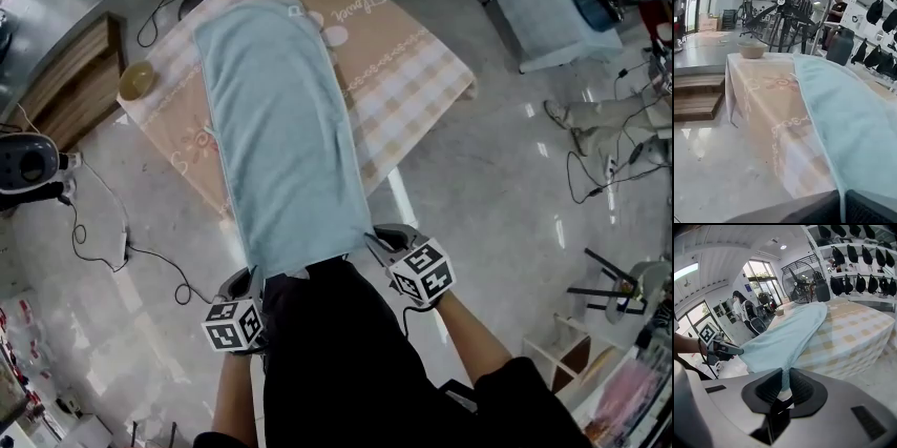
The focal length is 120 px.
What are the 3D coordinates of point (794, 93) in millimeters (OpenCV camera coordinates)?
(21, -44, 313)

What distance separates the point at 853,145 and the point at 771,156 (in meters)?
0.19

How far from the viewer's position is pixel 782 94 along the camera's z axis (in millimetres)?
304

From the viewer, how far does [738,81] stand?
1.271 ft

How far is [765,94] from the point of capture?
0.30 m

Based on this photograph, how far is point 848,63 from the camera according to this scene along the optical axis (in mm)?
1108

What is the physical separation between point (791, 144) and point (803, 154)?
0.03 metres

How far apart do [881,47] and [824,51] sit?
0.74m

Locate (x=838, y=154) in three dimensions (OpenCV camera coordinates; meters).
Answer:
(0.074, 0.064, 0.160)

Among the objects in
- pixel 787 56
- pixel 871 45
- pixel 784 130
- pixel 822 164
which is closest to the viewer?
pixel 822 164

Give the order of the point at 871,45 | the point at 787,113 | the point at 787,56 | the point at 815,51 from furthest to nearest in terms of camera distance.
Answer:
1. the point at 815,51
2. the point at 871,45
3. the point at 787,56
4. the point at 787,113

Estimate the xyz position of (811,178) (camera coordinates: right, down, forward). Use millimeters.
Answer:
(31, 98, 160)

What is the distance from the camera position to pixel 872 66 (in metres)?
1.09

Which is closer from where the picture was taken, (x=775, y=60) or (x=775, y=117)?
(x=775, y=117)

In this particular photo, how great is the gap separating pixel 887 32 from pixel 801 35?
6.665 feet

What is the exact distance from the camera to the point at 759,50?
1.581 feet

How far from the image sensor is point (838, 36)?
60.2cm

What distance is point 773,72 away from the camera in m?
0.41

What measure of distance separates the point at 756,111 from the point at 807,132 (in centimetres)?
12.7

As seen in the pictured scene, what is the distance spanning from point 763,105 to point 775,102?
2.8cm

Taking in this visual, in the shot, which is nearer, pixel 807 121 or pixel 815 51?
pixel 807 121

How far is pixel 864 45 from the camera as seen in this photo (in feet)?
3.02

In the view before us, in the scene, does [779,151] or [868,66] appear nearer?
[779,151]
